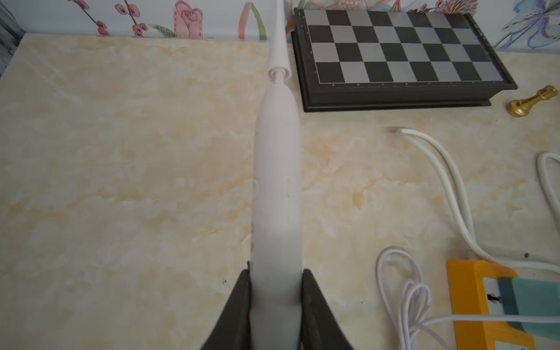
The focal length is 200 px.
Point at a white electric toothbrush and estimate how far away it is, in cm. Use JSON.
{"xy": [275, 315], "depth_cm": 6.6}
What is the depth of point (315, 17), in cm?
30.2
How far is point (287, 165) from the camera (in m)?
0.077
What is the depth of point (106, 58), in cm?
28.9
